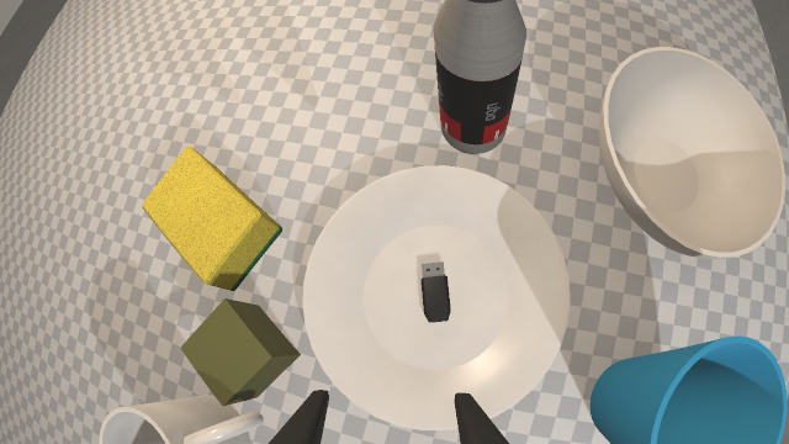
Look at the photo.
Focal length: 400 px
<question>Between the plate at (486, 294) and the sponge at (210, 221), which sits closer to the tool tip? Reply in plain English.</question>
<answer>Among the plate at (486, 294) and the sponge at (210, 221), the end effector's fingertips are closer to the plate.</answer>
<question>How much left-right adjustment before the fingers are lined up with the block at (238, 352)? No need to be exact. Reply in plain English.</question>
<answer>For the fingers to line up with the block at (238, 352), the hand should shift 91 mm to the left.</answer>
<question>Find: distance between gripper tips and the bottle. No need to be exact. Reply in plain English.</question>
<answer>The separation between the fingertips and the bottle measures 154 mm.</answer>
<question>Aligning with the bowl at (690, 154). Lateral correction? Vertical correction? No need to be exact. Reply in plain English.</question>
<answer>The in-plane displacement between the gripper axis and the bowl at (690, 154) amounts to 230 mm to the right and 70 mm up.</answer>
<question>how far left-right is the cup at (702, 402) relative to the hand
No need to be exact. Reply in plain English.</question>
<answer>The horizontal offset in the image from the tool tip to the cup at (702, 402) is 179 mm to the right.</answer>
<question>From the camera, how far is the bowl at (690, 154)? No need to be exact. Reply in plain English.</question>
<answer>The bowl at (690, 154) is at a depth of 252 mm.</answer>
